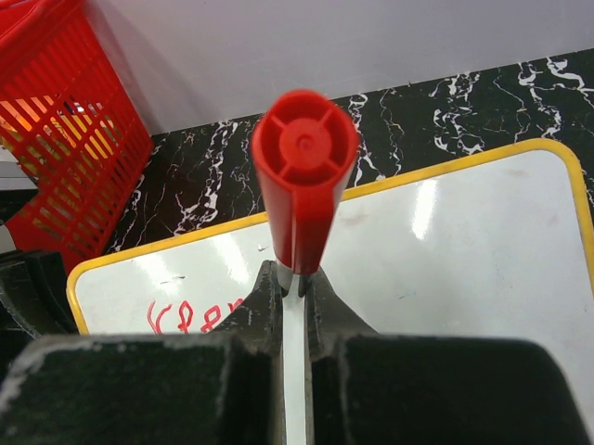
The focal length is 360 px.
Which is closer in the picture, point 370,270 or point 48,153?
point 370,270

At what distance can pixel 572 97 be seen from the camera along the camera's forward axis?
421 mm

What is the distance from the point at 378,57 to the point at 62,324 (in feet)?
1.554

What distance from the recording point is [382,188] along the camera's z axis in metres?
0.190

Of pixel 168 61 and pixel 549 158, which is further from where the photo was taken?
pixel 168 61

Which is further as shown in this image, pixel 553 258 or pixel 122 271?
pixel 122 271

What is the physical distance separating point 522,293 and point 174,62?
52.4cm

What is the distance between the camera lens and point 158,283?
216mm

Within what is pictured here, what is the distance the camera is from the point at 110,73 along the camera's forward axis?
0.499 m

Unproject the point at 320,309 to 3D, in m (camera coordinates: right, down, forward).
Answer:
(0.005, 0.022, 0.097)

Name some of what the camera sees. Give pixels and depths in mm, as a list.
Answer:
- little red writing [189,318]: 215 mm
- fat red marker [302,185]: 50 mm

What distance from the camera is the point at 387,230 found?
19.2cm

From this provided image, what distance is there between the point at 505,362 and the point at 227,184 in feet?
1.596

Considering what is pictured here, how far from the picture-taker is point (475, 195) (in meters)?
0.184

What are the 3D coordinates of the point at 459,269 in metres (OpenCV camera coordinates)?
(0.083, 0.022, 0.189)

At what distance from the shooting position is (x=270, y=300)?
4.09 inches

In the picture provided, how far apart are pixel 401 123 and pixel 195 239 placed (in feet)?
1.169

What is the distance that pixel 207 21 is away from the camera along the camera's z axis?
472 mm
